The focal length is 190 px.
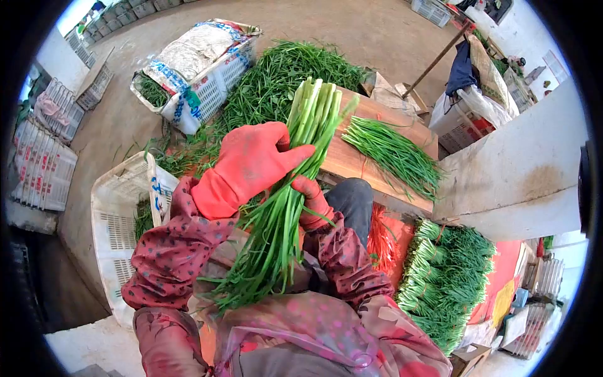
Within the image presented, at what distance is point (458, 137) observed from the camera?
2.747 ft

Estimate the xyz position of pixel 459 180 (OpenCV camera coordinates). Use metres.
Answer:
(0.840, -0.048, 0.759)

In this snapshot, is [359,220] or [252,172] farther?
[359,220]

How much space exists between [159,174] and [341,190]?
643mm

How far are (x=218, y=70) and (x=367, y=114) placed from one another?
0.70 meters

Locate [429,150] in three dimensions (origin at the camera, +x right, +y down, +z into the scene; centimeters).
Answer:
(57.1, -17.5, 70.0)

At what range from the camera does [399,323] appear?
0.21 metres

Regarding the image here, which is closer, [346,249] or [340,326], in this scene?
[340,326]

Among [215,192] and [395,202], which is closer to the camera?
[215,192]

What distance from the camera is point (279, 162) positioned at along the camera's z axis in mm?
223

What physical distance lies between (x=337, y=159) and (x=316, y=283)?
408 mm

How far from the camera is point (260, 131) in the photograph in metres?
0.21

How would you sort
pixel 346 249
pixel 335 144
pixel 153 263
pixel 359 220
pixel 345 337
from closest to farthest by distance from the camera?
pixel 153 263 → pixel 345 337 → pixel 346 249 → pixel 359 220 → pixel 335 144

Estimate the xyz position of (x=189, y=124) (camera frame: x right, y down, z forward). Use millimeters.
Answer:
(-564, -336, 834)

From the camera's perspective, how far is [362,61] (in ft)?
3.68

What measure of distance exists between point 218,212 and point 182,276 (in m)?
0.12

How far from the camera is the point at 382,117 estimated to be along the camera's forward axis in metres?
0.70

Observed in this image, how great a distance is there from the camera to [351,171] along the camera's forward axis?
64.4cm

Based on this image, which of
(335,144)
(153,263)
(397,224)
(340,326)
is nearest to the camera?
(153,263)

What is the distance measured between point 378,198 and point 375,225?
153mm

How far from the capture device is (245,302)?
12.25 inches

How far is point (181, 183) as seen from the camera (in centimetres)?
19.6

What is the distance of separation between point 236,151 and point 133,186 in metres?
0.91
